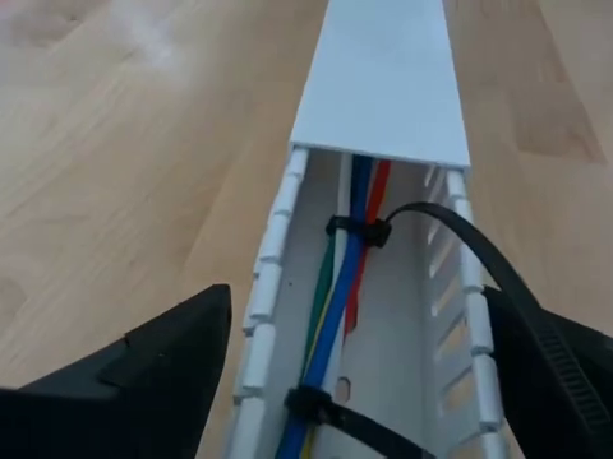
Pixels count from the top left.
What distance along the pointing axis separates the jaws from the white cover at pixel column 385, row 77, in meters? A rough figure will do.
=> Approx. 0.05 m.
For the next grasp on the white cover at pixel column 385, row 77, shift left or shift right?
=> The white cover at pixel column 385, row 77? right.
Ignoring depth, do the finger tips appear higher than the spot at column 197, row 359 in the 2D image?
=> Yes.
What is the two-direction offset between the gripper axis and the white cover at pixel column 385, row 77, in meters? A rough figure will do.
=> Shift 0.01 m to the right and 0.06 m up.
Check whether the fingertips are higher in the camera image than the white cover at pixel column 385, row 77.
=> No.
